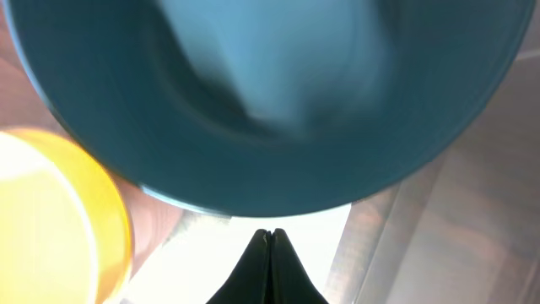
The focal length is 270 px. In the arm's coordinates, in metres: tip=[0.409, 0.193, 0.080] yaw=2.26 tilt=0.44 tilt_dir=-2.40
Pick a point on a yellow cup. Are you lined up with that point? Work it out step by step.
Yellow cup: pixel (73, 189)
Where the gripper would land: (271, 205)
Offset right in the picture ≈ -0.064 m
Offset up in the picture ≈ 0.022 m
Picture right, in the arm's axes = (cos(yaw), sin(yaw)) = (cos(2.26), sin(2.26)) = (-0.636, 0.772)
Picture up, in the arm's axes = (-sin(yaw), cos(yaw)) = (-0.772, -0.636)
Move = offset right * picture right + offset up * picture up = -0.064 * (-0.636, 0.772) + 0.022 * (-0.772, -0.636) = (0.024, -0.063) m
Goal = tip + move = (0.409, 0.193) + (0.024, -0.063) = (0.433, 0.130) m
Length of the move = sqrt(0.024^2 + (-0.063)^2) = 0.067 m
Lined up (within 0.02 m)? 0.067 >= 0.02, so no
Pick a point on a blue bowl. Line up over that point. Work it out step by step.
Blue bowl: pixel (369, 75)
Where the gripper would land: (271, 205)
Offset right in the picture ≈ 0.050 m
Offset up in the picture ≈ 0.074 m
Picture right, in the arm's axes = (cos(yaw), sin(yaw)) = (cos(2.26), sin(2.26)) = (-0.636, 0.772)
Picture up, in the arm's axes = (-sin(yaw), cos(yaw)) = (-0.772, -0.636)
Move = offset right * picture right + offset up * picture up = 0.050 * (-0.636, 0.772) + 0.074 * (-0.772, -0.636) = (-0.089, -0.008) m
Goal = tip + move = (0.409, 0.193) + (-0.089, -0.008) = (0.320, 0.185) m
Length of the move = sqrt((-0.089)^2 + (-0.008)^2) = 0.089 m
Lined up already (within 0.02 m)? 0.089 >= 0.02, so no
